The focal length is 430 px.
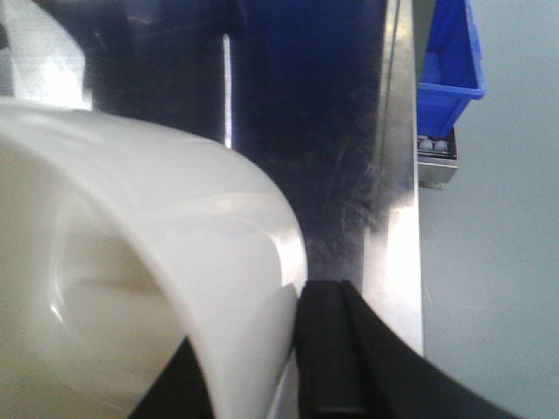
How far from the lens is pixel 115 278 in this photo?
0.535 ft

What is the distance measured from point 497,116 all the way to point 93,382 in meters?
1.350

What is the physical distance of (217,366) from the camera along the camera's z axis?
2.94 inches

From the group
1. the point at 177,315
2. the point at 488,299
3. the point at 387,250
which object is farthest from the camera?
the point at 488,299

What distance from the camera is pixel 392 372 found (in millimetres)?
74

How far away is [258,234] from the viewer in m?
0.101

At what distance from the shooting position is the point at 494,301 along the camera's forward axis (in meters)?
1.087

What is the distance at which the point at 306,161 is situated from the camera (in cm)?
32.0

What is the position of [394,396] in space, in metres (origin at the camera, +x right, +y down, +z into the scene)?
(0.017, 0.031, 0.067)

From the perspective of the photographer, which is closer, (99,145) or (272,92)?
(99,145)

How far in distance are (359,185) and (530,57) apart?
1228 mm

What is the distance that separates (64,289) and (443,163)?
98.3 centimetres

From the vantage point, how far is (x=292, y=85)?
36.4cm

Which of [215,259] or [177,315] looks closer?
[215,259]

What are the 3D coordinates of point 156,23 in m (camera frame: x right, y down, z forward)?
(-0.145, -0.202, 0.510)

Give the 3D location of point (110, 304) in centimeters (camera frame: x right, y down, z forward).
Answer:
(-6.4, 4.1, 16.4)

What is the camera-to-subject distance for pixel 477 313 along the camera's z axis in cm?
105.8

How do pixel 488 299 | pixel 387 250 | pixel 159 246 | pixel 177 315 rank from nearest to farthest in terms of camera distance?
pixel 159 246
pixel 177 315
pixel 387 250
pixel 488 299

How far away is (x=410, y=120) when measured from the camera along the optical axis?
343 millimetres

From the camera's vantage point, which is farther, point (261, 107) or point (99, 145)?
point (261, 107)

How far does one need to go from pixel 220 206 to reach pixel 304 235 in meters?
0.195

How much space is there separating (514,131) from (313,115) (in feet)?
3.583
